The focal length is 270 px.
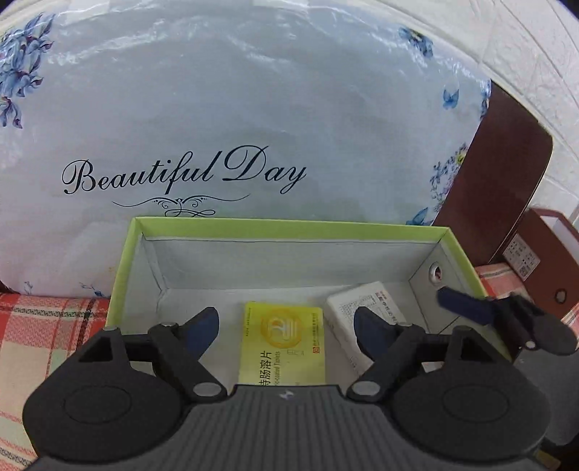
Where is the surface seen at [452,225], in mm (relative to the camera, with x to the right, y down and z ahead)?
(192, -22, 266)

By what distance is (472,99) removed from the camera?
0.510 feet

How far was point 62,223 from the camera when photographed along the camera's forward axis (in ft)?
0.511

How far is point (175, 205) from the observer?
0.176 meters

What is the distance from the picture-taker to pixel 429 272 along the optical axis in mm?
260

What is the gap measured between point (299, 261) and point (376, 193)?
0.282 feet

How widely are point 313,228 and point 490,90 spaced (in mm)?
202

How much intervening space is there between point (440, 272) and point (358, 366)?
0.430ft

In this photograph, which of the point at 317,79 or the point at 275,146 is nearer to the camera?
the point at 317,79

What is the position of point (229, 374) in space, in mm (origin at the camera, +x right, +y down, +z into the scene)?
(-45, 103, 194)

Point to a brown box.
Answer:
(546, 261)

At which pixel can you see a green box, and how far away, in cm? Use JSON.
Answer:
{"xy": [290, 228], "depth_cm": 20.0}

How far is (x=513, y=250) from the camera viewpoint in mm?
345

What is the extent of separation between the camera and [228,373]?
7.68 inches

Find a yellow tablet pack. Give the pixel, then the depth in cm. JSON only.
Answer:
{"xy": [284, 340], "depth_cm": 20.2}

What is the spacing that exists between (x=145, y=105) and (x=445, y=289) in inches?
9.81

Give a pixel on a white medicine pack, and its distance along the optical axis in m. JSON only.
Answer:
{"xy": [386, 307], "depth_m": 0.241}

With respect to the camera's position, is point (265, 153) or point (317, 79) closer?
point (317, 79)

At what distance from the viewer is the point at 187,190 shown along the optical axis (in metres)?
0.170

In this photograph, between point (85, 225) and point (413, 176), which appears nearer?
point (85, 225)

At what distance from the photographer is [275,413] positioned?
5.1 cm
